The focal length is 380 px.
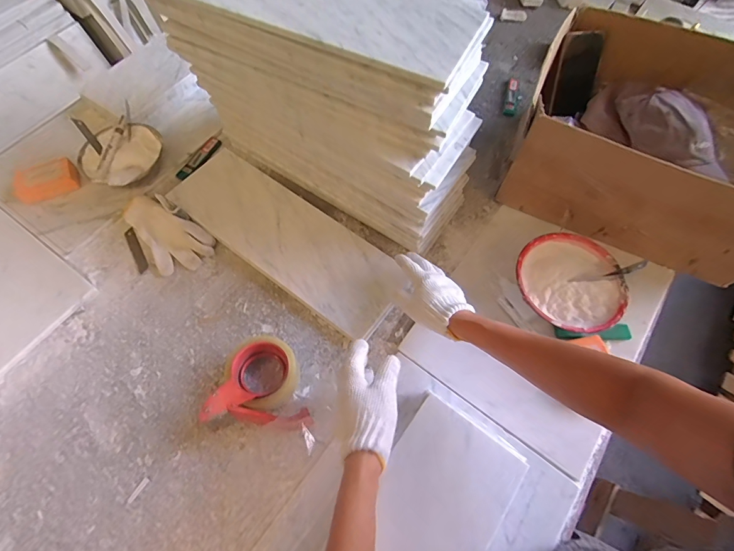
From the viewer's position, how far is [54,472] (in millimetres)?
533

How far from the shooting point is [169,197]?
712 mm

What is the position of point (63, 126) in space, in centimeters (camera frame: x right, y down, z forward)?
(-62.2, -30.5, 78.7)

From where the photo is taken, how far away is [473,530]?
1.527ft

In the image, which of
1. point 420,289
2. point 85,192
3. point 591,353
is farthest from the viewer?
point 85,192

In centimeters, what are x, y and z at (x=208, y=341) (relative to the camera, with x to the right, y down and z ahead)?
(-25.3, 10.5, 61.3)

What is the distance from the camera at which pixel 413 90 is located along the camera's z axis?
1.498 ft

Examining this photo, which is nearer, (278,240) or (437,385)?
(437,385)

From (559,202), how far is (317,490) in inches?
22.95

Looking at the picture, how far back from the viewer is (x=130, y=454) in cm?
54.2

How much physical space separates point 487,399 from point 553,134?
0.39 meters

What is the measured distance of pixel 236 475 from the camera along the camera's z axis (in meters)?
0.53

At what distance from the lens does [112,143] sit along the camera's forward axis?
2.342 ft

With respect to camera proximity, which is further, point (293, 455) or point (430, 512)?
point (293, 455)

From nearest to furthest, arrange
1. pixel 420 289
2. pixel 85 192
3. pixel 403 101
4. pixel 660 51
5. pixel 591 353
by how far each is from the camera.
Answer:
1. pixel 591 353
2. pixel 403 101
3. pixel 420 289
4. pixel 660 51
5. pixel 85 192

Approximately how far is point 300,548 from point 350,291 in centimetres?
35.5

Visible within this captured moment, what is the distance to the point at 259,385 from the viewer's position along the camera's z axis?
0.57 m

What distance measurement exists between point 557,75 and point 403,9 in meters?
0.34

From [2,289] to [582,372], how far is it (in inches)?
34.87

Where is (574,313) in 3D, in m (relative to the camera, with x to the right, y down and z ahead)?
(0.319, 0.058, 0.589)

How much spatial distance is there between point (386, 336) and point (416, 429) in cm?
14.9

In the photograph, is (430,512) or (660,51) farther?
(660,51)

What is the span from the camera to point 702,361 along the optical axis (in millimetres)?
1332
